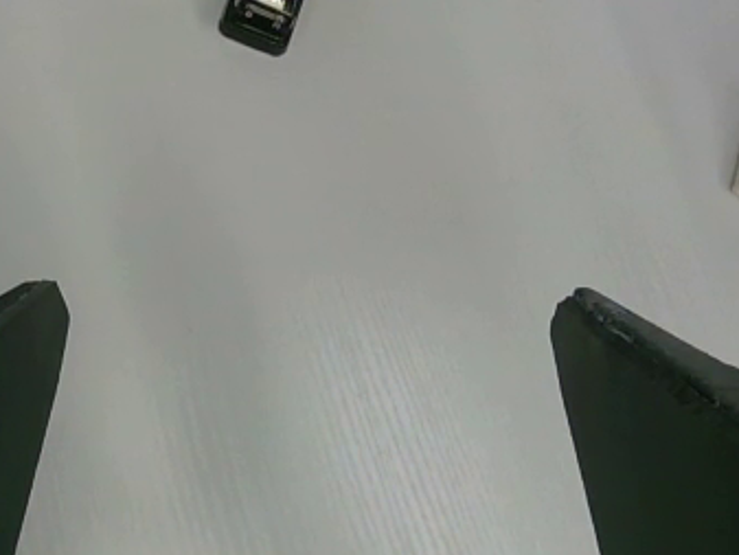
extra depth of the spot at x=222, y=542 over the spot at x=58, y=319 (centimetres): 18.2
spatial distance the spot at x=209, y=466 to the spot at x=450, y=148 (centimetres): 17.9
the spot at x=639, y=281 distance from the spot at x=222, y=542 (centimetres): 22.9
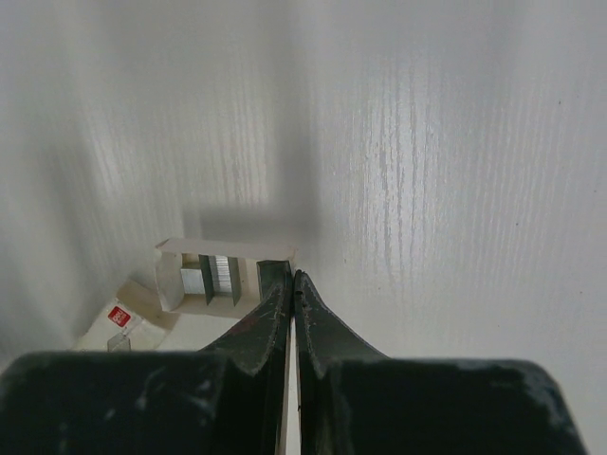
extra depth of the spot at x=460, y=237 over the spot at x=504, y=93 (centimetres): 2.3
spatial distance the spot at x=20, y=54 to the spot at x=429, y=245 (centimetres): 18.5
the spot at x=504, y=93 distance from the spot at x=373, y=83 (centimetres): 5.2
